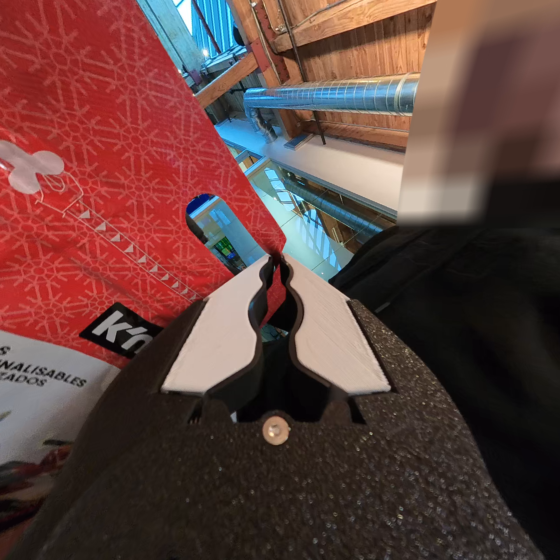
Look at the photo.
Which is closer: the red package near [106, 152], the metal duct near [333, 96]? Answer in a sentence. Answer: That would be the red package.
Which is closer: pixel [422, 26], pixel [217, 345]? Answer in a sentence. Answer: That would be pixel [217, 345].
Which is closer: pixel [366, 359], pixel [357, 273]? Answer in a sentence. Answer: That would be pixel [366, 359].
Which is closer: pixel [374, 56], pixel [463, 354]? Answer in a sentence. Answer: That would be pixel [463, 354].
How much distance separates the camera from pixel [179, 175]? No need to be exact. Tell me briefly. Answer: Looks like 99 mm.
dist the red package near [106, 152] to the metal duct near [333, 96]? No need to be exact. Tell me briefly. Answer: About 2781 mm, straight-line.
